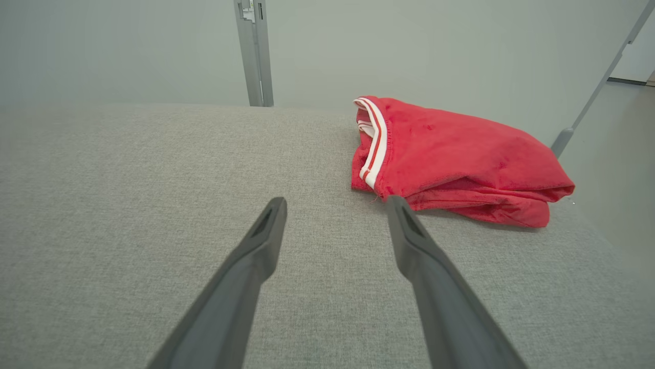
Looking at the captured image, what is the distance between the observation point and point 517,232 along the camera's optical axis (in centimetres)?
24.7

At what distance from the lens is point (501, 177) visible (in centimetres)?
24.8

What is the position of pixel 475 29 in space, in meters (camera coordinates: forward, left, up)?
(0.609, -0.367, 0.384)

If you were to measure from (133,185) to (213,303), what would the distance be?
0.864ft

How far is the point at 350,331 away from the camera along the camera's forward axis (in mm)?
171

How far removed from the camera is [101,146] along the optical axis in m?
0.31

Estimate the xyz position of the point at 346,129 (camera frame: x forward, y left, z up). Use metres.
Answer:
(0.374, -0.029, 0.082)

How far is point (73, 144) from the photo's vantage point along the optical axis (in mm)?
307

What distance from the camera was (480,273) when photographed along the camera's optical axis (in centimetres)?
20.9

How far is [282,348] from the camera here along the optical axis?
6.39 inches

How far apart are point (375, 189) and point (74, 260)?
0.26 metres

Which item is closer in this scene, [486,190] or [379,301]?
[379,301]

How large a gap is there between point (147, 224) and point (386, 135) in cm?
25.1

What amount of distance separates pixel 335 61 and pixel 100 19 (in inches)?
23.05

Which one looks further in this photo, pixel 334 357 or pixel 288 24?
pixel 288 24

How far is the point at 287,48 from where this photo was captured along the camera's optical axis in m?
0.64

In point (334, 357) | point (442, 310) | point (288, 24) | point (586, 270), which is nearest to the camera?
point (442, 310)

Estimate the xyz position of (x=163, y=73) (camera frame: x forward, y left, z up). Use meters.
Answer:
(0.664, 0.442, 0.299)

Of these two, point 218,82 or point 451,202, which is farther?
point 218,82

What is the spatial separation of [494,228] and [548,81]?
730 mm

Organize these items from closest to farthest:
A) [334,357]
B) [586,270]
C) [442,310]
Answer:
[442,310] → [334,357] → [586,270]

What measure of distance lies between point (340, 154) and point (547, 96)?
2.606 ft

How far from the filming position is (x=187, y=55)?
25.00 inches
